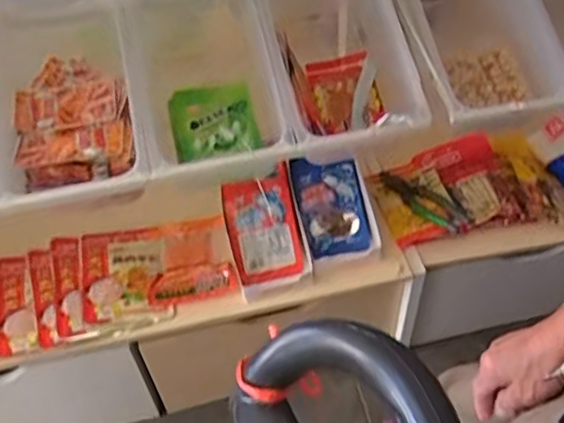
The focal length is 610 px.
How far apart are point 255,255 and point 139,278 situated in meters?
0.195

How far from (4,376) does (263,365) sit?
2.583ft

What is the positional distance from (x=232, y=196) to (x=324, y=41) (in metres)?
0.814

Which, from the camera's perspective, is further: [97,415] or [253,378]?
[97,415]

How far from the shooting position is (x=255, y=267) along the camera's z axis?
1.037m

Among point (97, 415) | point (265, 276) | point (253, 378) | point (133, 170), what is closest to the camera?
point (253, 378)

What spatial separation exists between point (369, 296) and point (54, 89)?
634mm

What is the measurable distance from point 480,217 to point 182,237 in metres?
0.539

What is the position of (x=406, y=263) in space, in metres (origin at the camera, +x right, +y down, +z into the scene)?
(0.217, 0.090, 1.061)

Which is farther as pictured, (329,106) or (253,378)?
(329,106)

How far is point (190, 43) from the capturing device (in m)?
1.124

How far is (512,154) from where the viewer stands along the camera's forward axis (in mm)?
1164

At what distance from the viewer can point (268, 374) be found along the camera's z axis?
1.260ft

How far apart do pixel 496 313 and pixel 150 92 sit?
2.715ft

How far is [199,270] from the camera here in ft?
3.411

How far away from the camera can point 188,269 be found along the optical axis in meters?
1.042

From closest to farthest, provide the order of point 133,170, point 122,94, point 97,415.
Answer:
point 133,170, point 122,94, point 97,415

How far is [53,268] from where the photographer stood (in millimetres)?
1065

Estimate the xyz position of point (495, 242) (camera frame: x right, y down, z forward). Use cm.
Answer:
(38.9, 5.6, 109.7)

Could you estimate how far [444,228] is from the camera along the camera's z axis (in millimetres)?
1066

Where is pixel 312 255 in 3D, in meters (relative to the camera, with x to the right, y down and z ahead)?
(0.053, 0.076, 1.049)

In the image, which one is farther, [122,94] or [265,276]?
[265,276]

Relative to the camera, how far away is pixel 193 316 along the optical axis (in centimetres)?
101.5
